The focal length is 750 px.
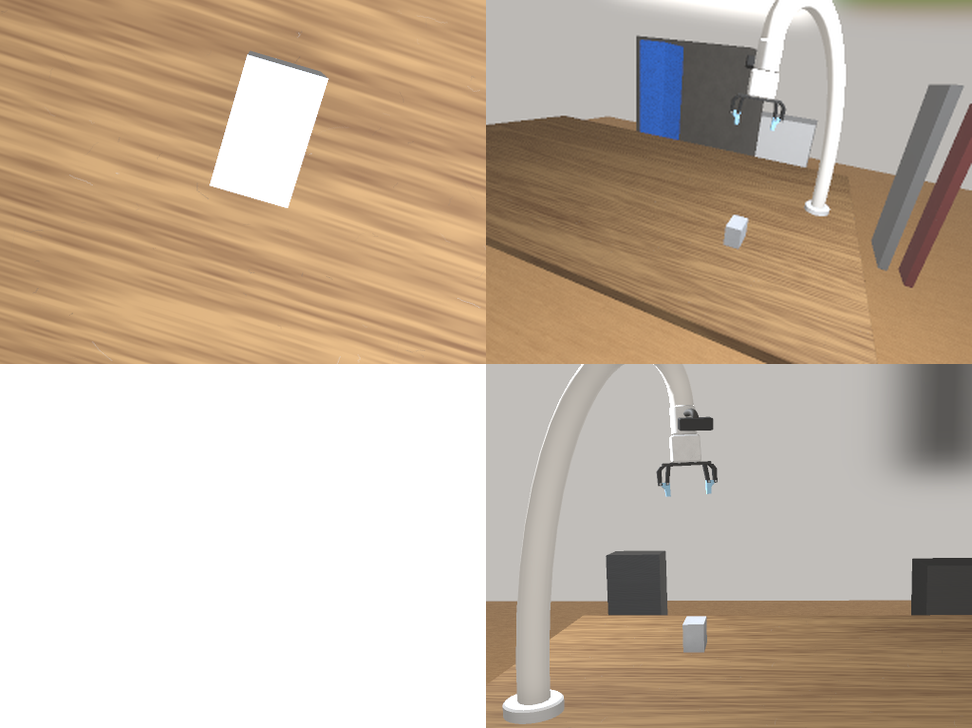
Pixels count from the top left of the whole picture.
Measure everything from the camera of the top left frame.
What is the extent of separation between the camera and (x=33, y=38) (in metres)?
0.447

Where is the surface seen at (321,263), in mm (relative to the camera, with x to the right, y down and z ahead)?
(50, 51, 471)

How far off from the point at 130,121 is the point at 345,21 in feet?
0.466

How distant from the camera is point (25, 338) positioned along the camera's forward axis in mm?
488

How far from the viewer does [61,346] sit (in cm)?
48.8

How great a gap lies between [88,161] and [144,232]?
56 mm

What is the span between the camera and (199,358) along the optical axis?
1.597 ft

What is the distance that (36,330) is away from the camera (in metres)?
0.486

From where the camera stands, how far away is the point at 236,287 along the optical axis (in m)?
0.476

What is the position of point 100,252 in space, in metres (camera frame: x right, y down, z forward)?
(-0.090, 0.045, 0.474)

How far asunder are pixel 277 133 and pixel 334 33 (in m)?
0.086

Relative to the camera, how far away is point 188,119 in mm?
455

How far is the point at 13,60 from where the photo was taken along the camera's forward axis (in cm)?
45.1

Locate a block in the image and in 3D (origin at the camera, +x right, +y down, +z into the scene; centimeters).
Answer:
(269, 129), at (1.4, -2.8, 39.5)
